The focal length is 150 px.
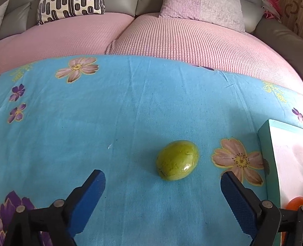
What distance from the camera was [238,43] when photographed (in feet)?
1.365

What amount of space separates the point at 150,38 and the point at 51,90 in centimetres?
28.2

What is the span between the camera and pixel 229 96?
9.44 inches

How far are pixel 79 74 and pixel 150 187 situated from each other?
22.3 cm

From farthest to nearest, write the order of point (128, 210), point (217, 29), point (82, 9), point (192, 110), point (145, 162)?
point (82, 9), point (217, 29), point (192, 110), point (145, 162), point (128, 210)

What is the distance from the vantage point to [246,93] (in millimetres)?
252

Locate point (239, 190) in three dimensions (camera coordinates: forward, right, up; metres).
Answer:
(0.074, 0.052, -0.040)

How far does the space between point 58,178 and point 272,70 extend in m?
0.580

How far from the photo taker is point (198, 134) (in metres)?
0.190

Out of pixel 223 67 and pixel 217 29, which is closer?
pixel 223 67

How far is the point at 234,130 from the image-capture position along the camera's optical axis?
7.80 inches

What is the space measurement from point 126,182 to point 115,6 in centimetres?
84.5

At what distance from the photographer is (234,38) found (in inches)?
17.50

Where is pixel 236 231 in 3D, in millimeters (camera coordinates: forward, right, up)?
(113, 88, -115)

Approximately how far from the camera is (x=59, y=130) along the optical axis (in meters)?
0.176

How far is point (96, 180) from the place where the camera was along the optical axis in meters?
0.089

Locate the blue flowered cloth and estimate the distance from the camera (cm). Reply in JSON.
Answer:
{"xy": [84, 126], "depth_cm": 18.2}

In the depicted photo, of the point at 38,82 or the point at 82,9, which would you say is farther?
the point at 82,9
